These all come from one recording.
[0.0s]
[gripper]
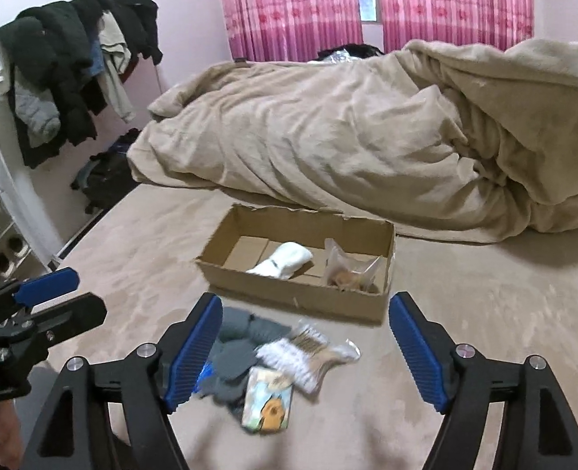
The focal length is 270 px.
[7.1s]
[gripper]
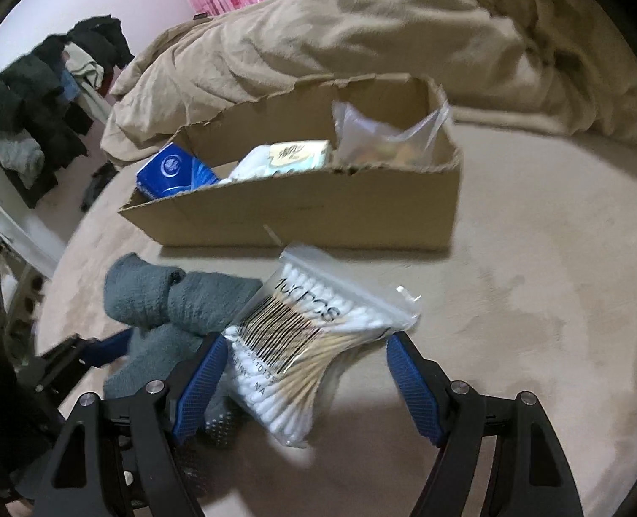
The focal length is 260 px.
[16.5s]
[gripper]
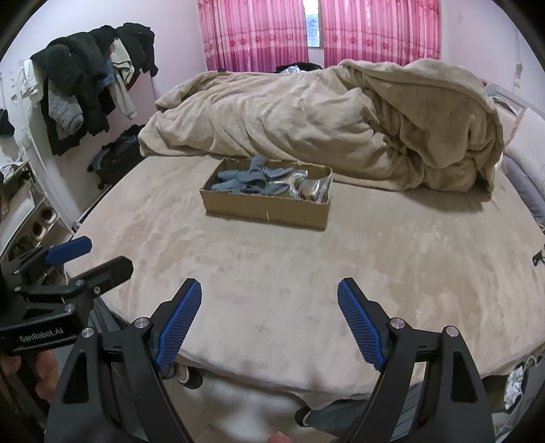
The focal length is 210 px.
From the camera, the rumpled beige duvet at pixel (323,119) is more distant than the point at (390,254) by 3.8 inches.
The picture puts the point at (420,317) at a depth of 9.9 inches.
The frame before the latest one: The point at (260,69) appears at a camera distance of 10.1 inches.
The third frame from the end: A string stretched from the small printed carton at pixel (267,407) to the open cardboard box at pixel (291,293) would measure 5.6 inches.
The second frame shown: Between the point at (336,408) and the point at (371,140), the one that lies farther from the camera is the point at (371,140).
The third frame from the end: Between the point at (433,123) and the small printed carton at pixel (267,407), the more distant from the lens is the point at (433,123).
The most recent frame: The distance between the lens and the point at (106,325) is 11.4 inches.
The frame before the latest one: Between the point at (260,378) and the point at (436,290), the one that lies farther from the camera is the point at (436,290).
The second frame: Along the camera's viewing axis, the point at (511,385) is 3.7 inches out.
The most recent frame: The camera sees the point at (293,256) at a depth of 14.0 inches.
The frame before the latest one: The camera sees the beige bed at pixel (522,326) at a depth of 4.2 inches.
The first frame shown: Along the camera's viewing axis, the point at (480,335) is 10.7 inches out.
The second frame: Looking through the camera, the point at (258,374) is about 4.1 inches away.
